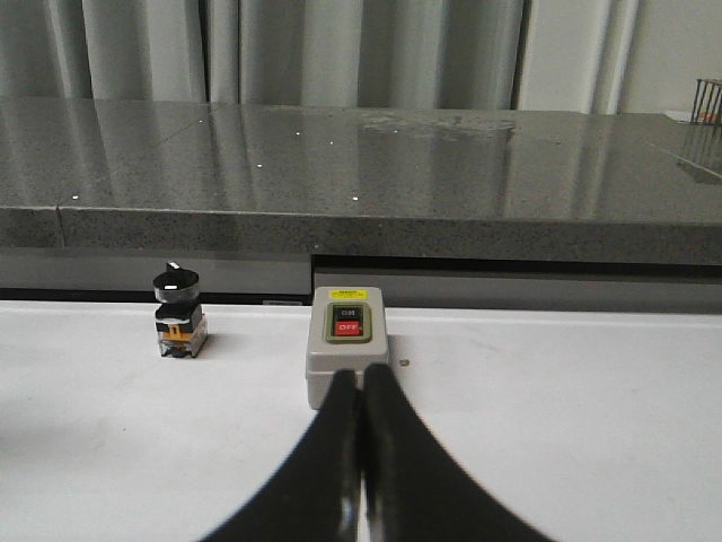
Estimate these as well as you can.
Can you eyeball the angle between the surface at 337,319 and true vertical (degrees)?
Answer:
87°
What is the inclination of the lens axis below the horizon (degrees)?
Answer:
25°
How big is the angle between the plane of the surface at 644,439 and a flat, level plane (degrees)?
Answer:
0°
